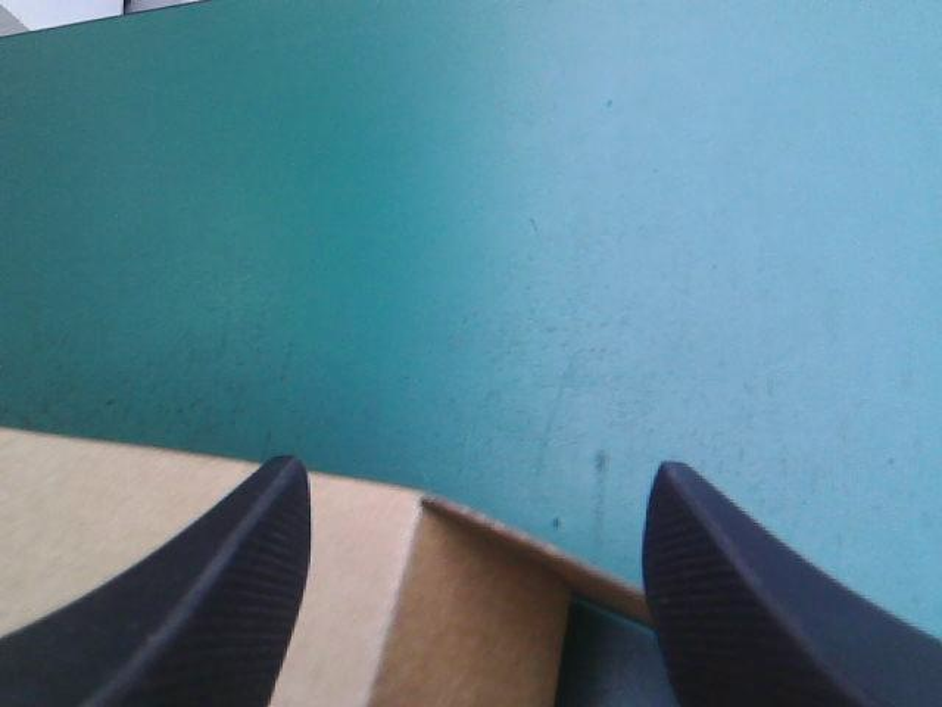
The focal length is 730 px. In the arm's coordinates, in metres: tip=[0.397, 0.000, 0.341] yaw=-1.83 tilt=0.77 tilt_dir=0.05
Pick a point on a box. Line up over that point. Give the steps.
Box: pixel (433, 604)
Where the gripper would land: (615, 570)
Offset right in the image: about -0.041 m
Offset up in the image: about -0.016 m
Image right, in the arm's axes = (cos(yaw), sin(yaw)) = (cos(-1.83), sin(-1.83)) = (-0.256, -0.967)
Image up, in the arm's axes = (-sin(yaw), cos(yaw)) = (0.967, -0.256)
Move = offset right * image right + offset up * image up = -0.041 * (-0.256, -0.967) + (-0.016) * (0.967, -0.256) = (-0.005, 0.044) m
Goal = tip + move = (0.397, 0.000) + (-0.005, 0.044) = (0.392, 0.044) m
Distance to move = sqrt((-0.005)^2 + 0.044^2) = 0.044 m
Lined up to begin with (within 0.02 m)? 0.044 >= 0.02, so no
